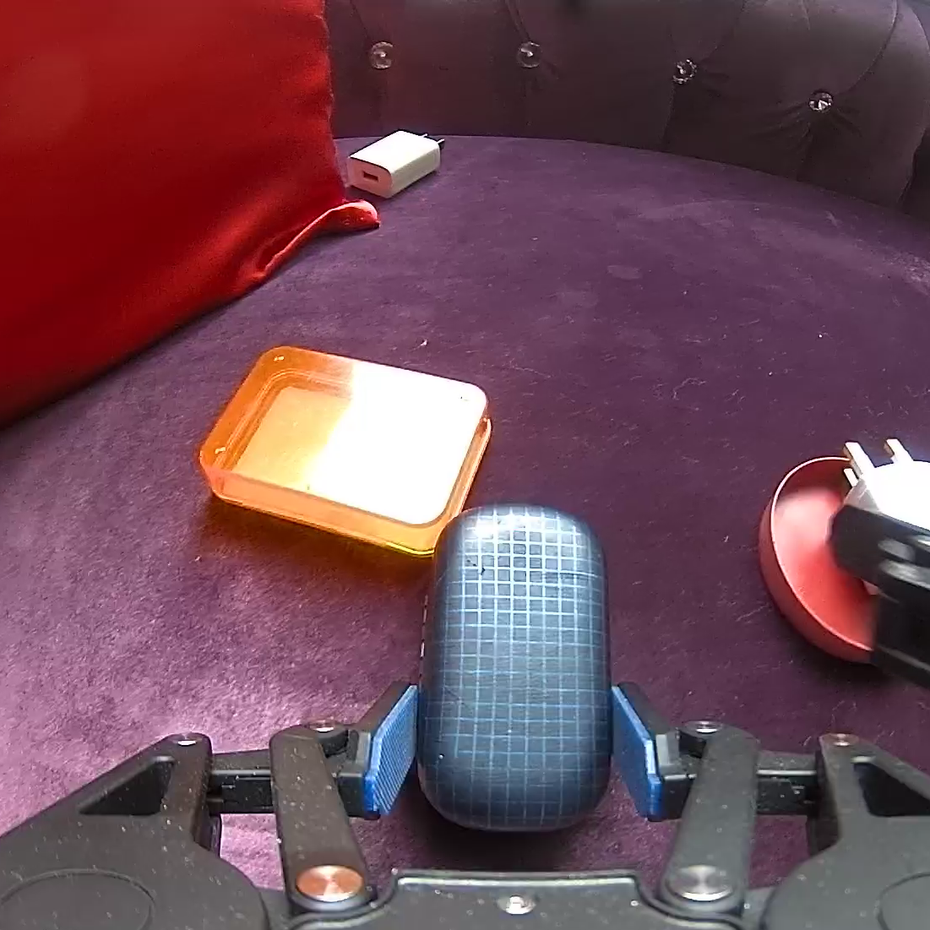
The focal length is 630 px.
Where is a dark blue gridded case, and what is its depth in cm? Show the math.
Pixel: (518, 643)
Endpoints: (511, 833), (519, 504)
Size in the image = √((519 − 511)² + (833 − 504)²) = 329 px
Real size ≈ 7.4 cm
Depth = focal length × real size / size in the image = 630 × 7.4 / 329 = 14.2 cm
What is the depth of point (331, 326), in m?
0.236
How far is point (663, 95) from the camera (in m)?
0.322
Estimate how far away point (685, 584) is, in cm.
19.4
